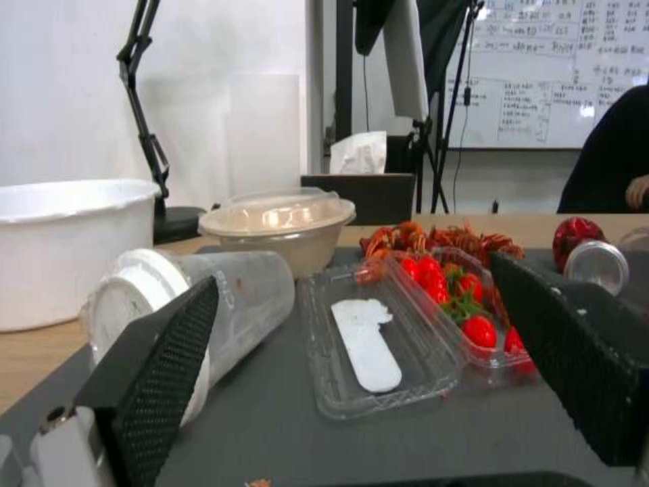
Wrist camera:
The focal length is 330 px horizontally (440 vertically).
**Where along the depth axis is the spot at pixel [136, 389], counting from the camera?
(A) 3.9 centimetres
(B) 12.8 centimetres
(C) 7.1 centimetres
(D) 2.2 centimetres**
(C)

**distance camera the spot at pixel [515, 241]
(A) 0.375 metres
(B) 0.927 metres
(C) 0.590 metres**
(C)

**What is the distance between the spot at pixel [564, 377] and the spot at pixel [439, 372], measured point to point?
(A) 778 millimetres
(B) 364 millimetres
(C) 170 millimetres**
(C)

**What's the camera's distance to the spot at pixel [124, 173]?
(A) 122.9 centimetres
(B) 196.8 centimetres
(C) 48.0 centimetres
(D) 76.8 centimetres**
(D)

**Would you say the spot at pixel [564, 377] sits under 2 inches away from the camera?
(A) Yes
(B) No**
(B)

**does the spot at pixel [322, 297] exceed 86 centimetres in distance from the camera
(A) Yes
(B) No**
(B)

